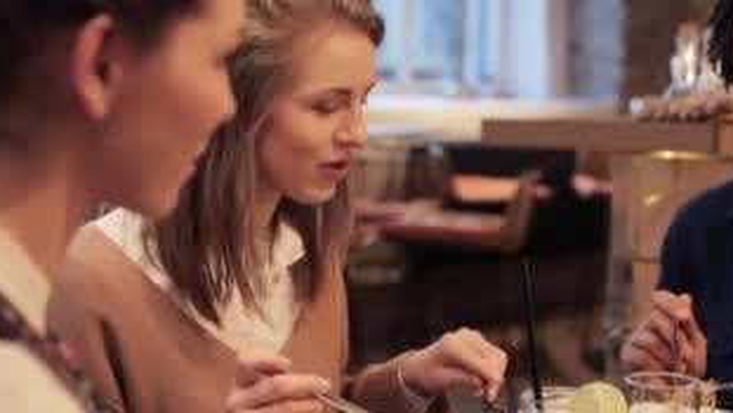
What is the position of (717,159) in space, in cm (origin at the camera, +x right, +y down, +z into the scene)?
(76, -10, 316)

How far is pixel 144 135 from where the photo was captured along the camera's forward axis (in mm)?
923

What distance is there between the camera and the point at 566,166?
271 inches

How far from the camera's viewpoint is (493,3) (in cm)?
821

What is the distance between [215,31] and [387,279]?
559cm

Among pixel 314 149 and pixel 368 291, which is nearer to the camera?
pixel 314 149

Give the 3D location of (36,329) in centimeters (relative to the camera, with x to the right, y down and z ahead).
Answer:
(-20, 8, 88)

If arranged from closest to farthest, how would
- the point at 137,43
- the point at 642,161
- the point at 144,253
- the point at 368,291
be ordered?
the point at 137,43, the point at 144,253, the point at 642,161, the point at 368,291

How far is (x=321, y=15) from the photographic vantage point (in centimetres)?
184

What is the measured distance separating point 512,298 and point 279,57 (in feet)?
19.1

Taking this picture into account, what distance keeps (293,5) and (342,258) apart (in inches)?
15.2

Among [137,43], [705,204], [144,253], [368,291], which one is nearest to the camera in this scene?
[137,43]

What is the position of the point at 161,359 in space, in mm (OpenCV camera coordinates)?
(-248, 185, 1738)

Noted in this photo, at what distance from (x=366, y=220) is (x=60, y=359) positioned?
5.12 metres

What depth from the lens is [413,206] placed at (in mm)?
6484

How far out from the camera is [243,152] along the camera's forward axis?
1.80m

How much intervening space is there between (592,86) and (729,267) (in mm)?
6006

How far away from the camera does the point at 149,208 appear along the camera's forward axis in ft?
3.17

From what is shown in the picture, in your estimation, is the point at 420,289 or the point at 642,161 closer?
the point at 642,161

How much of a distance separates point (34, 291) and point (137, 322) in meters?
0.85

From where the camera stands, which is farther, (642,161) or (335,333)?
(642,161)

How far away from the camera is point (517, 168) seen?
22.5ft

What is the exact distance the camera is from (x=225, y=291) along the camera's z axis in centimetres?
182
